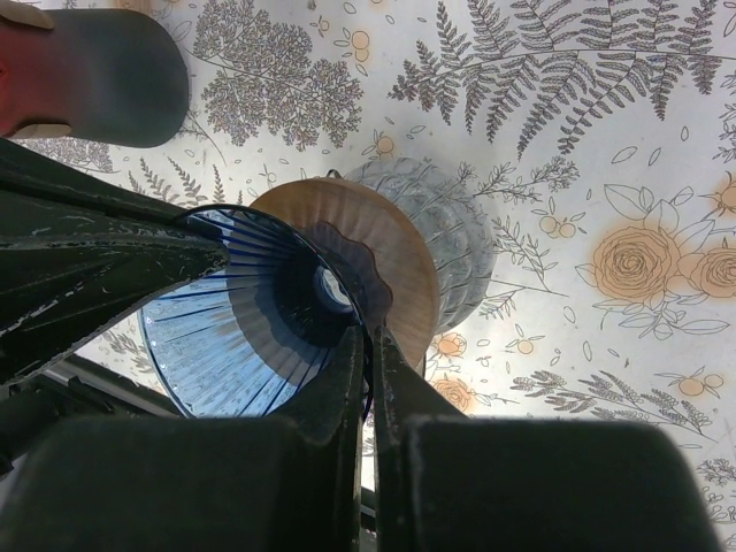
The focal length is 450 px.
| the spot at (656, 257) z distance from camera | 23.4 cm. |
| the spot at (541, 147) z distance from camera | 23.9 cm. |
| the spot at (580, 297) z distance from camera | 25.5 cm. |
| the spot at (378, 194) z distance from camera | 17.4 cm. |
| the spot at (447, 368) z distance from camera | 30.4 cm. |
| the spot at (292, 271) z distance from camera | 19.9 cm. |
